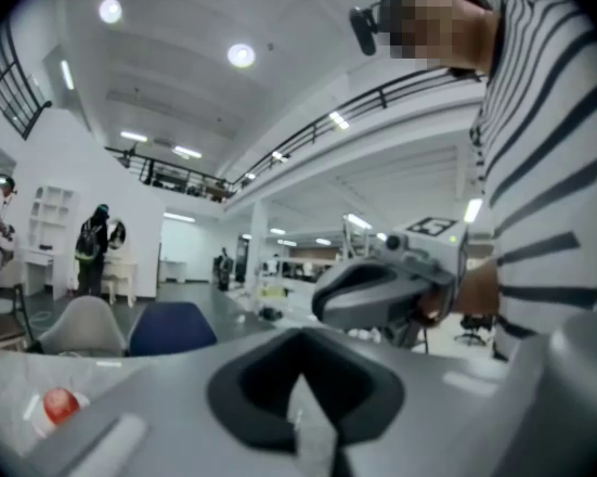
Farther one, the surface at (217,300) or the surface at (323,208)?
The surface at (323,208)
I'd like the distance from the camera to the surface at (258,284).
10.2ft
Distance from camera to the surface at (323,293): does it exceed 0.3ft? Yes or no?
Yes
